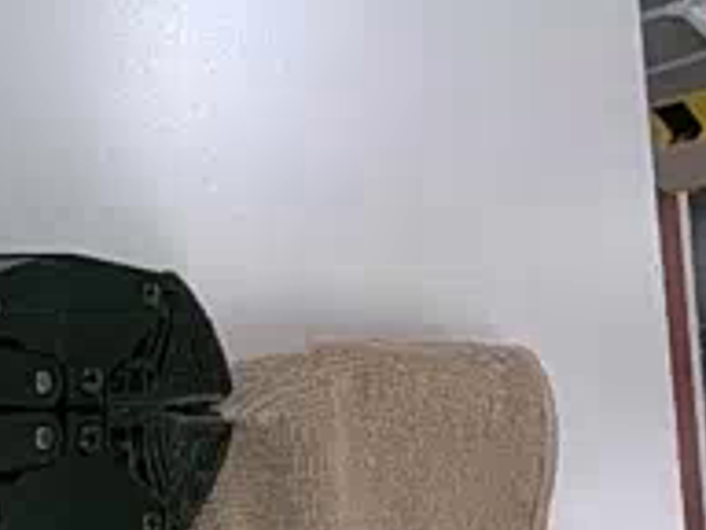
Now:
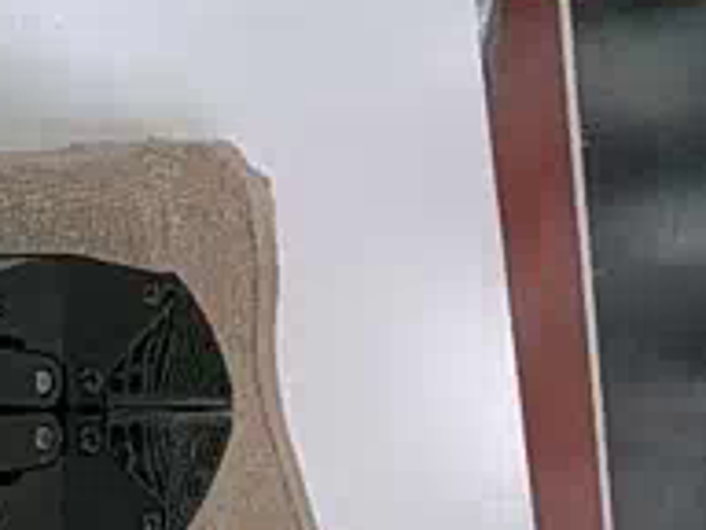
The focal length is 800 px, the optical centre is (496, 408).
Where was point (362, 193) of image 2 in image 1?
[568, 400]
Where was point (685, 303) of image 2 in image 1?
out of view
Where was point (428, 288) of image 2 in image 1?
[616, 484]
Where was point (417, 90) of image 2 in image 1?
[612, 308]
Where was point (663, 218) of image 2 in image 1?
out of view
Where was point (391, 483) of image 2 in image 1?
out of view
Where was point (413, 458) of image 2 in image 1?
out of view
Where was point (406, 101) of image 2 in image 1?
[604, 318]
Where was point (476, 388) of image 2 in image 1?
out of view
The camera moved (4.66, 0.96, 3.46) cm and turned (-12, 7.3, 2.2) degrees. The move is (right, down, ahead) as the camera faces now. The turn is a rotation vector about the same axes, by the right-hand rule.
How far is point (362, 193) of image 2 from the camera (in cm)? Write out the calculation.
In image 1: (568, 400)
Lens distortion: small
With the camera's turn undone = (568, 400) rotated by (12, -7.3, -2.2) degrees = (462, 229)
Parallax in x = 462 - 362 = 100 px
Pixels from centre = 462 - 496 = -34 px
Depth = (focal length * move right - pixels from centre * move ahead) / parallax = (800 * 4.66 - (-34) * 3.46) / 100 = (3728 - (-117.64)) / 100 = 3845.64 / 100 = 38.5 cm
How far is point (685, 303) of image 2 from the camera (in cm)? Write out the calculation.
In image 1: out of view, so can't triangulate
Depth: about 462.2 cm
